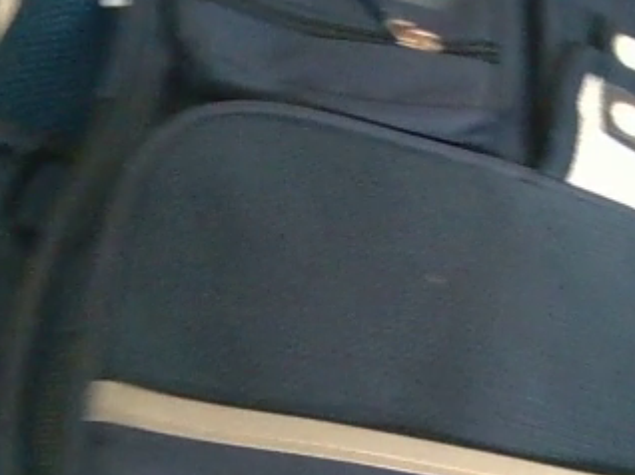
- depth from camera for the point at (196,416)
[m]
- 0.181m
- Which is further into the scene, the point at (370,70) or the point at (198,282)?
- The point at (370,70)
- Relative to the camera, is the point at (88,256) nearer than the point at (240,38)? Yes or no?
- Yes
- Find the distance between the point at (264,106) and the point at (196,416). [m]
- 0.095m
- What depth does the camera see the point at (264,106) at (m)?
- 0.233m
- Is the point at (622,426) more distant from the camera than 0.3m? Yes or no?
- No
